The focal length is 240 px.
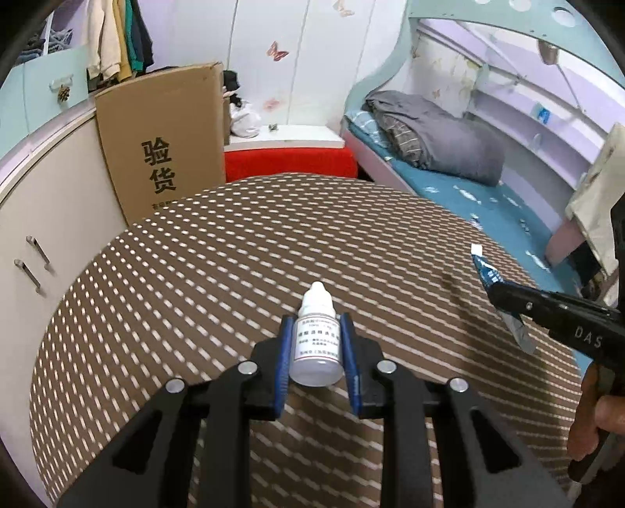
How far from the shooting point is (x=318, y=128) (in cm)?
136.6

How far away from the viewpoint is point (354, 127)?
1350mm

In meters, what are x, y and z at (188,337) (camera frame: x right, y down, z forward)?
(-0.080, 0.049, 0.133)

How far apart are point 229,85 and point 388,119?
34.25 inches

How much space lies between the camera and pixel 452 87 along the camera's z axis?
51.55 inches

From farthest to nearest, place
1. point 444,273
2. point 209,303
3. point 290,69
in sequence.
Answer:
point 290,69 > point 444,273 > point 209,303

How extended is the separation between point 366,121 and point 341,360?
1.52m

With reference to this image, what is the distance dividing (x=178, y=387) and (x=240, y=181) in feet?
0.76

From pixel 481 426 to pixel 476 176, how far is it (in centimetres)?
154.2

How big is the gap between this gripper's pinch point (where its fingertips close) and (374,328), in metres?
0.05

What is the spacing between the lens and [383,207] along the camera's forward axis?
25.9 centimetres

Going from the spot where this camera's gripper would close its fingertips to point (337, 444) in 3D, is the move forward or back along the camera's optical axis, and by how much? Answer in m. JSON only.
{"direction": "back", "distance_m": 0.027}

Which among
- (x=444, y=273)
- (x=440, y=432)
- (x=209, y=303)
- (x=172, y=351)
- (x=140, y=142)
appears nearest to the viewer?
(x=440, y=432)

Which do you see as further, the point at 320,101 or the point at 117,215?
the point at 320,101

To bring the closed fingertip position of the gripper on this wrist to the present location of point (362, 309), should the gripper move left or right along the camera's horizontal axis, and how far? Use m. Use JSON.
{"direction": "right", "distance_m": 0.034}

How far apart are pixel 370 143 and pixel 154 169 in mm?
1102

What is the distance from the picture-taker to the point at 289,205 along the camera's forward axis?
9.23 inches

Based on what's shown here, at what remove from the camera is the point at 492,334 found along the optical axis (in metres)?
0.16

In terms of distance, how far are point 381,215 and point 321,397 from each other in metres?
0.19

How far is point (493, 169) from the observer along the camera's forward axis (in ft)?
3.69

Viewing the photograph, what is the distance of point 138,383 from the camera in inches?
4.09

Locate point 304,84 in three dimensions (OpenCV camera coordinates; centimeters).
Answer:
(-6.3, -107.1, 117.3)

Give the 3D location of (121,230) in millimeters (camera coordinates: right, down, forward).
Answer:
(-790, -123, 741)

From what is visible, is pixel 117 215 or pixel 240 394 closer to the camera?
pixel 240 394

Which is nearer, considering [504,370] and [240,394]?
[240,394]

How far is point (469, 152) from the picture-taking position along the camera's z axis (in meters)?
1.04

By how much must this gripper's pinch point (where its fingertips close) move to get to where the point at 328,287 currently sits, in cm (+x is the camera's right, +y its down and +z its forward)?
(1.1, -1.5, 4.6)
